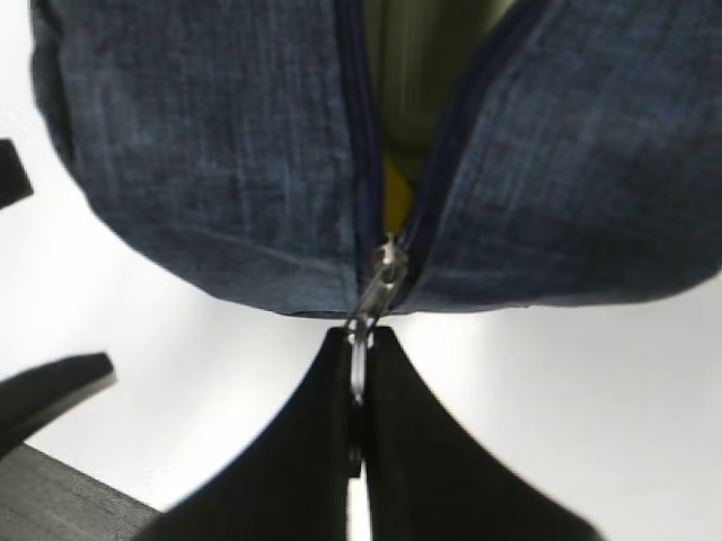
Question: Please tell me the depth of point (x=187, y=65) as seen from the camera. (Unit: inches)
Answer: That's 3.6 inches.

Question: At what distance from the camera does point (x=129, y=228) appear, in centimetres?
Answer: Maybe 10.3 centimetres.

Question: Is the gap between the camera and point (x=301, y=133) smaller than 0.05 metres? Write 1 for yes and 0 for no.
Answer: 0

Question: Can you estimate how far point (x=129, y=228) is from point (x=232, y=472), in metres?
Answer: Roughly 0.054 metres.

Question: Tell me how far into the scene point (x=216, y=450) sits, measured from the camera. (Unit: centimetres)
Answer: The depth is 29.3 centimetres.

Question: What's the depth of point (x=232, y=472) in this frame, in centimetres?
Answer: Roughly 6.9 centimetres.

